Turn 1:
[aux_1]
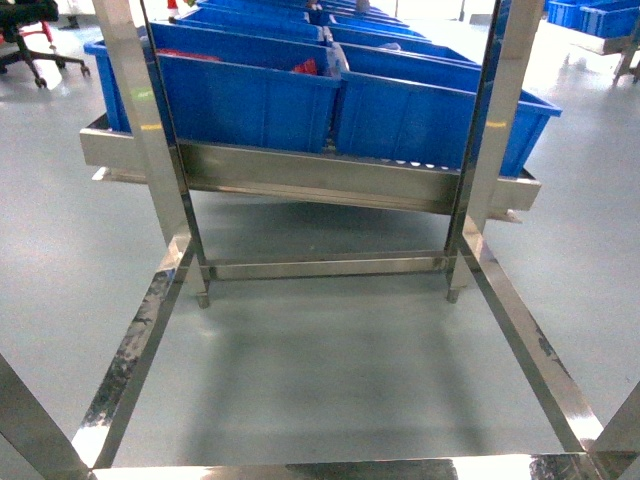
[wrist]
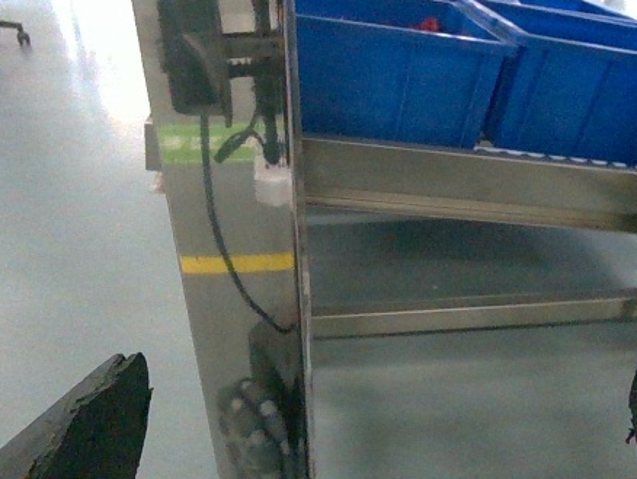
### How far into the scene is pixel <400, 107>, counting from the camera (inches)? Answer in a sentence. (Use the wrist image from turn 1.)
Looking through the camera, pixel <400, 107> is about 33.1 inches away.

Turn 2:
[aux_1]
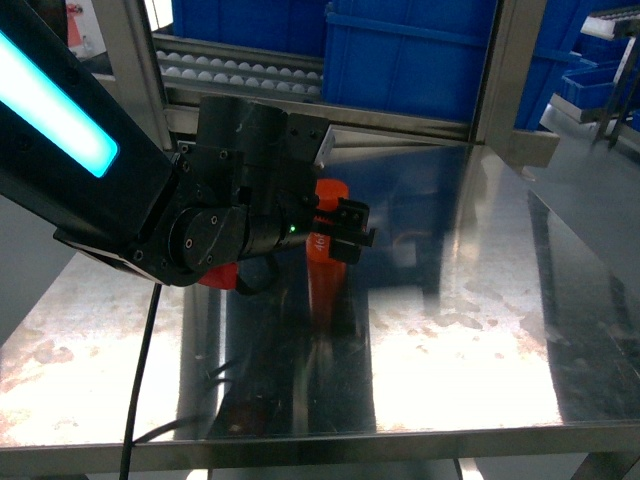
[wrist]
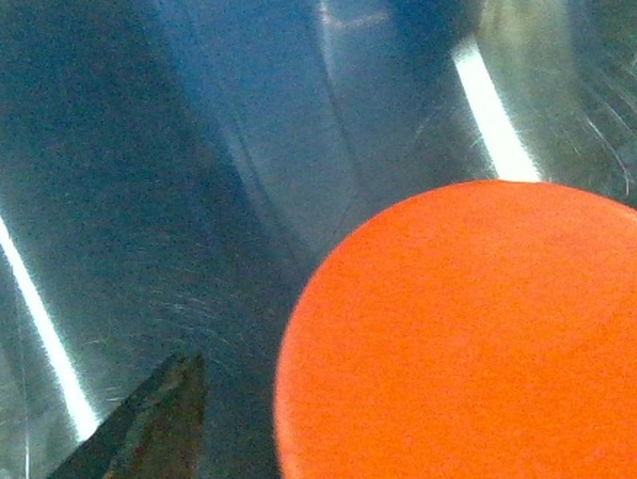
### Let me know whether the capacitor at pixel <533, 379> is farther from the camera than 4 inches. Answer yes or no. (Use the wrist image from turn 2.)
No

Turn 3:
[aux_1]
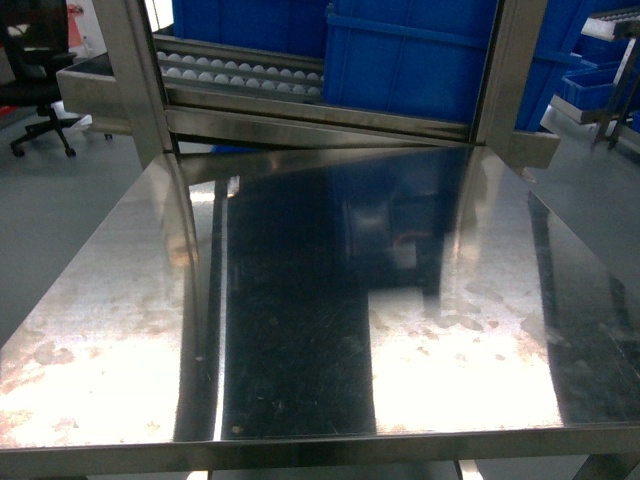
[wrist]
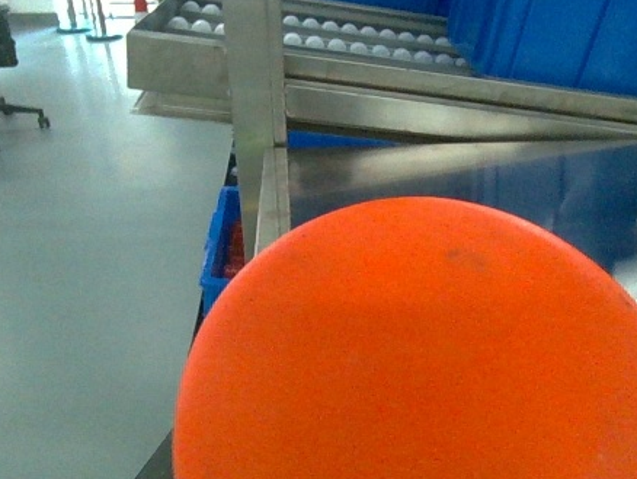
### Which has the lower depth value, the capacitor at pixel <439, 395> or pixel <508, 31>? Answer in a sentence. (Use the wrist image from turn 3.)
Looking at the capacitor at pixel <439, 395> and pixel <508, 31>, what sits nearer the lens is the capacitor at pixel <439, 395>.

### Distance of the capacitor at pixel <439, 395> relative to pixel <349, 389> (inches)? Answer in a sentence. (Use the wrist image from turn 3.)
The distance of pixel <349, 389> from the capacitor at pixel <439, 395> is about 0.4 inches.

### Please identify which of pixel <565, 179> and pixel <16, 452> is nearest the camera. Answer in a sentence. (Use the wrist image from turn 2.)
Of pixel <565, 179> and pixel <16, 452>, the shallower in depth is pixel <16, 452>.

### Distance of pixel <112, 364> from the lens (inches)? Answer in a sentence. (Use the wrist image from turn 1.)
Pixel <112, 364> is at a depth of 3.8 inches.

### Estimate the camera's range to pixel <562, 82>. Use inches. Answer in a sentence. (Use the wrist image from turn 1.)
From where the picture was taken, pixel <562, 82> is about 33.1 inches away.

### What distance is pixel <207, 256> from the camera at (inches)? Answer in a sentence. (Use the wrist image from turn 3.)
The distance from the camera to pixel <207, 256> is 41.3 inches.

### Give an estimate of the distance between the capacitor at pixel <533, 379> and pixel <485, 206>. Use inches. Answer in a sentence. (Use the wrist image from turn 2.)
Pixel <485, 206> lies at a distance from the capacitor at pixel <533, 379> of about 1.0 inches.

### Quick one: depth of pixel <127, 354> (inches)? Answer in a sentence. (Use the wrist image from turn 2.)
The scene depth at pixel <127, 354> is 5.0 inches.

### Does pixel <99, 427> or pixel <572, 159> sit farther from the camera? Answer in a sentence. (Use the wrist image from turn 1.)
Of pixel <99, 427> and pixel <572, 159>, the more distant from the viewpoint is pixel <572, 159>.

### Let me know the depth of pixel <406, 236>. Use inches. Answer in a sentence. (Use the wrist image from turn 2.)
Seen from the camera, pixel <406, 236> lies at a depth of 3.1 inches.

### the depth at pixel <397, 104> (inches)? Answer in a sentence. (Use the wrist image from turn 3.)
Pixel <397, 104> has a depth from the camera of 28.6 inches.

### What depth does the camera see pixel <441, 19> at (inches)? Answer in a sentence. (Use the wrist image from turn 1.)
The distance between the lens and pixel <441, 19> is 42.7 inches.

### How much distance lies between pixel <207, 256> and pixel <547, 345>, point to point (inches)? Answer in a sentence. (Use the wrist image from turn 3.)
The vector from pixel <207, 256> to pixel <547, 345> has a length of 39.7 inches.

